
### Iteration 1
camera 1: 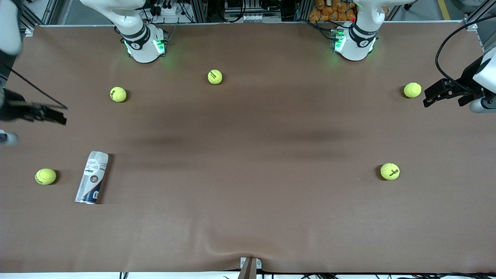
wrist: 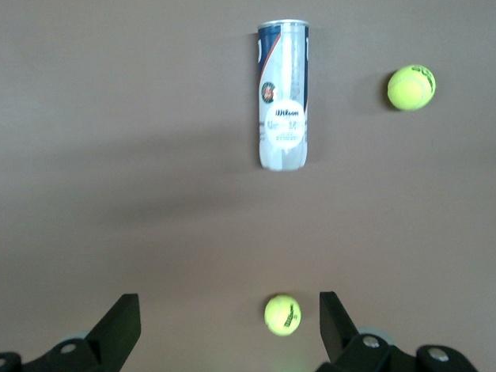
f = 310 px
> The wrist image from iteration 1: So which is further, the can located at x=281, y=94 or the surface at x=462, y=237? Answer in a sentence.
Of the can located at x=281, y=94 and the surface at x=462, y=237, the one sitting further away is the surface at x=462, y=237.

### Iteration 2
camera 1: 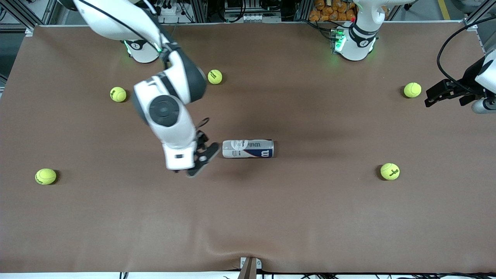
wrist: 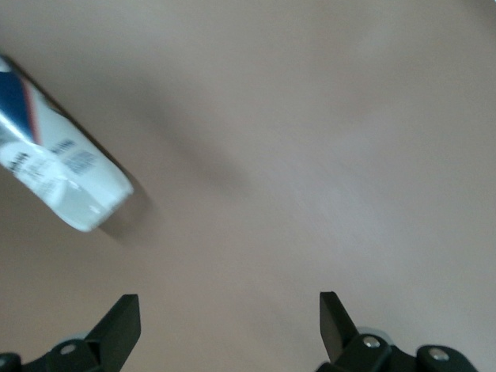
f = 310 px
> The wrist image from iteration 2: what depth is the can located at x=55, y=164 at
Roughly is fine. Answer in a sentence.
Relative to the camera, the can located at x=55, y=164 sits at a depth of 12 inches.
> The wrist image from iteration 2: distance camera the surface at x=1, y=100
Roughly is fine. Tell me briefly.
The surface at x=1, y=100 is at a depth of 12 inches.
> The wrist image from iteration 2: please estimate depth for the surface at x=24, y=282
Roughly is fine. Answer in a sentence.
From the lens, the surface at x=24, y=282 is about 15 inches away.
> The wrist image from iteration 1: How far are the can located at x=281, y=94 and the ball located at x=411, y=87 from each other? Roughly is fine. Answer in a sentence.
The Euclidean distance from the can located at x=281, y=94 to the ball located at x=411, y=87 measures 8 inches.
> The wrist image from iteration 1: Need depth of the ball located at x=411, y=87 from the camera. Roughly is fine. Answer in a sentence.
The photo places the ball located at x=411, y=87 at a depth of 18 inches.
